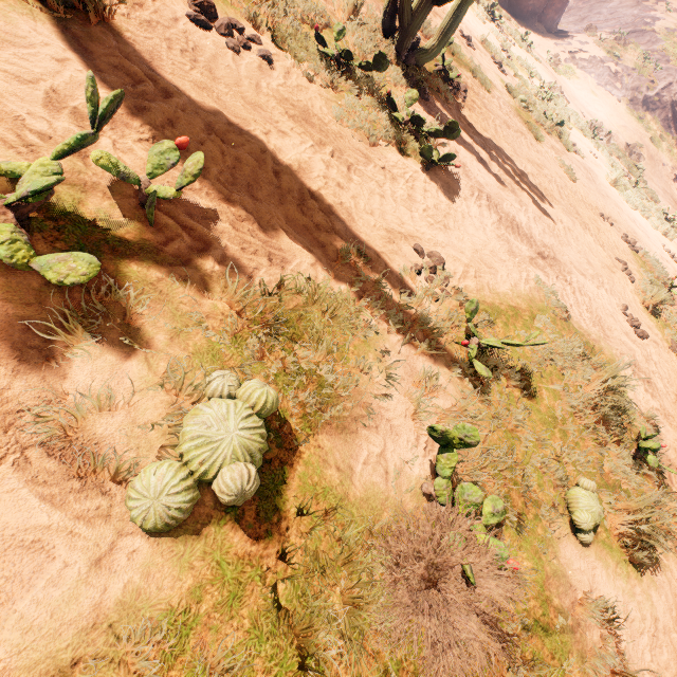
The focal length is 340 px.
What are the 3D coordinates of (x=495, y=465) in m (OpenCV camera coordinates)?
(1.11, 0.90, 2.40)

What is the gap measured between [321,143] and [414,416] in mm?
2796

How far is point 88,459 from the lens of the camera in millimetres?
1272

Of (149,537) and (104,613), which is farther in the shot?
(149,537)

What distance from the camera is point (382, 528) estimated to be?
183 cm

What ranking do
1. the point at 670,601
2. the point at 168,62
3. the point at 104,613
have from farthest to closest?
the point at 670,601 → the point at 168,62 → the point at 104,613

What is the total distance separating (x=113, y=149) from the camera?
2.01m

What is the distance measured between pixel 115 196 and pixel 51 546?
1.66 m

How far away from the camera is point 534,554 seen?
235cm

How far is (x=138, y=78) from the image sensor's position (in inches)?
94.7

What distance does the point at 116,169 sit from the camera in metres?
1.73

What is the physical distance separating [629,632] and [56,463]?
3739 millimetres

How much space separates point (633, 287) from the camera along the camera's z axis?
22.8 feet

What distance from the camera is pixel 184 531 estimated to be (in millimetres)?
1303

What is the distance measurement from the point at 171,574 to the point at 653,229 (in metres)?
16.6

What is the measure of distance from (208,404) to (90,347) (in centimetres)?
56

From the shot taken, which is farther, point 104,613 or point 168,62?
point 168,62

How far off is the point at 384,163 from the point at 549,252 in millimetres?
3257

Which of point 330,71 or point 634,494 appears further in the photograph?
point 330,71

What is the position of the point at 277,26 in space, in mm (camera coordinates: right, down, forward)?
(-694, -3554, 3861)

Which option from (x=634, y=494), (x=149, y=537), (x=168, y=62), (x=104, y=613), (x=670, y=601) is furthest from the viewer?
(x=634, y=494)

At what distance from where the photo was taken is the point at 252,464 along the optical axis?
133 cm

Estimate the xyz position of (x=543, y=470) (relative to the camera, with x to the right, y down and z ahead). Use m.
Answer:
(1.68, 1.08, 2.78)
